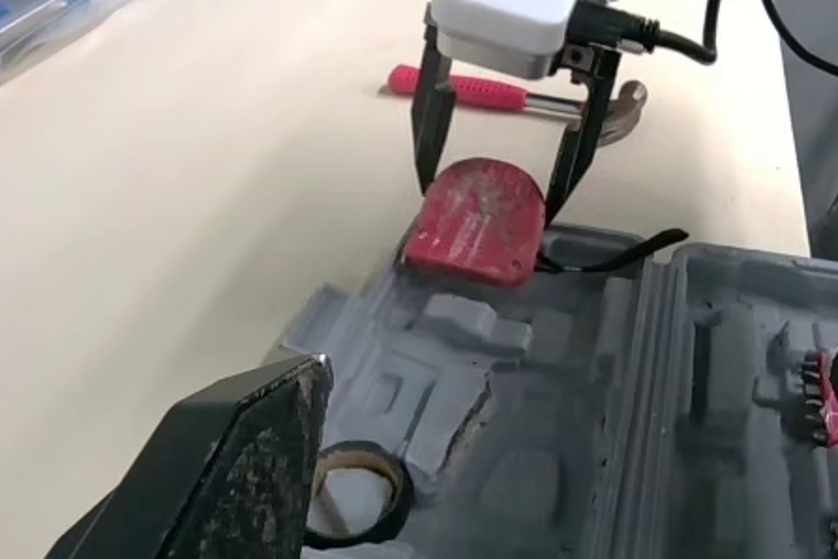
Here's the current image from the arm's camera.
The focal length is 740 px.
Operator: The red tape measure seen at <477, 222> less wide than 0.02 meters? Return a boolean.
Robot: False
